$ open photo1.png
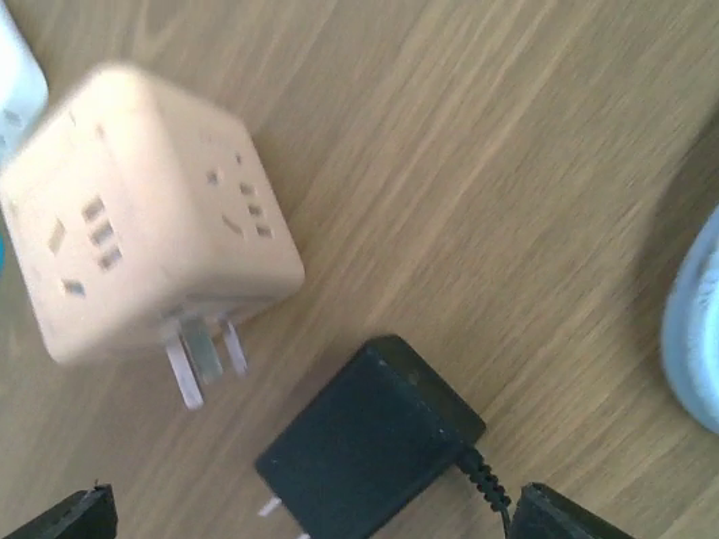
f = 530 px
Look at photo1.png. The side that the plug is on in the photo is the left.
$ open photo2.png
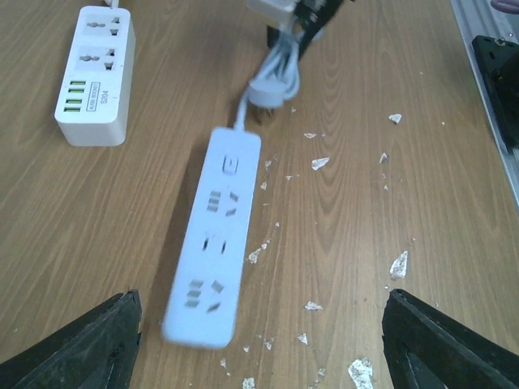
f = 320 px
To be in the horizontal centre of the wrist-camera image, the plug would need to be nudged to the right.
